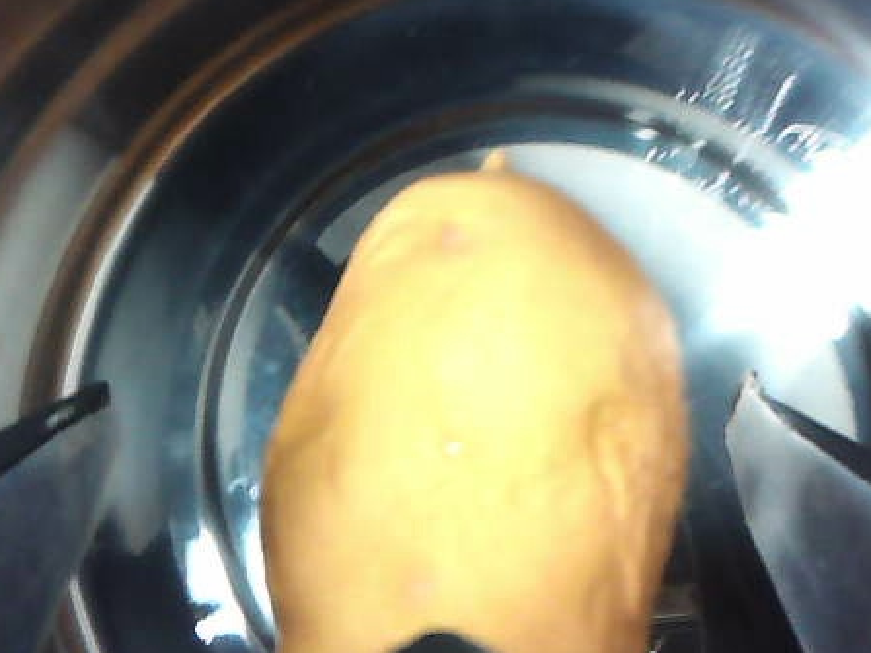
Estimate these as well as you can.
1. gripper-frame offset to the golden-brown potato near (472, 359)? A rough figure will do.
Right 1 cm, up 2 cm, back 2 cm.
